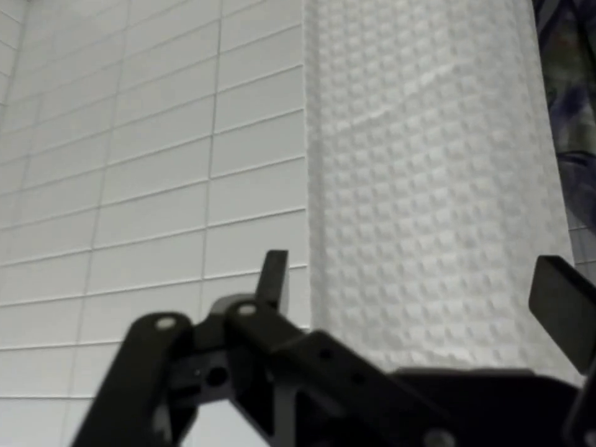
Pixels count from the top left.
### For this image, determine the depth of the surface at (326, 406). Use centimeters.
Around 8.3 centimetres.

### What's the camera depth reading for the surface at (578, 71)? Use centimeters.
Roughly 89.9 centimetres from the viewpoint.

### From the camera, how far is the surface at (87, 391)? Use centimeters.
Close to 61.0 centimetres.

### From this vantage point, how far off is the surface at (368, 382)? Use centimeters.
Estimated at 8.3 centimetres.

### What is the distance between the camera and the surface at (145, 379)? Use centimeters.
Around 9.1 centimetres.

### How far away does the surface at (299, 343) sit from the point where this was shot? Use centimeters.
9.5 centimetres.

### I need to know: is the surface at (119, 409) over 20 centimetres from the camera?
No

